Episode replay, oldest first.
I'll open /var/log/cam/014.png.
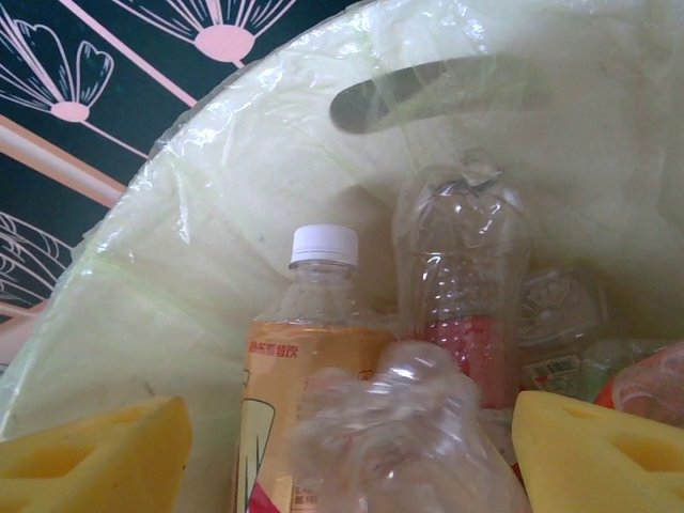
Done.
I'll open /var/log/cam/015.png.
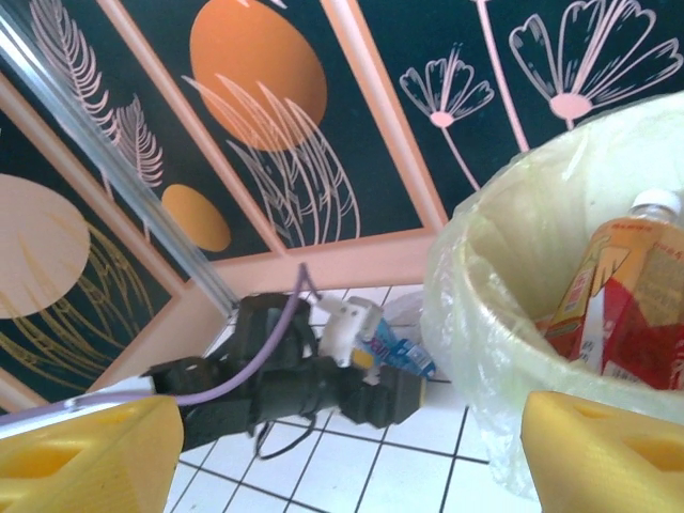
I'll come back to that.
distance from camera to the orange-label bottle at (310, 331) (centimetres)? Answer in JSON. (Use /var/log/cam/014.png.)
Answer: {"result_cm": 16}
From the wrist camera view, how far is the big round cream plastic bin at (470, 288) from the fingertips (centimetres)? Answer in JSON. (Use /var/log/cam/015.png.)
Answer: {"result_cm": 17}
